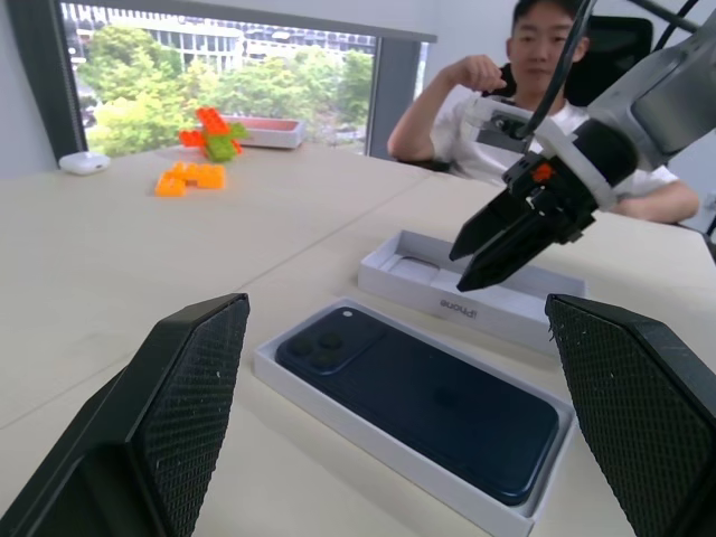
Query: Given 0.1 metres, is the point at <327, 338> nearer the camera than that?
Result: no
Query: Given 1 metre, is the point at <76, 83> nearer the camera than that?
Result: yes
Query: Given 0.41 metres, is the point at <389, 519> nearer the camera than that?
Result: yes
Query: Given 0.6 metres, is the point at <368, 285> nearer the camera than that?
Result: yes
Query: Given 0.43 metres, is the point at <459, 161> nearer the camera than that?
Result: no
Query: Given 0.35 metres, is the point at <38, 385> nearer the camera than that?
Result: yes
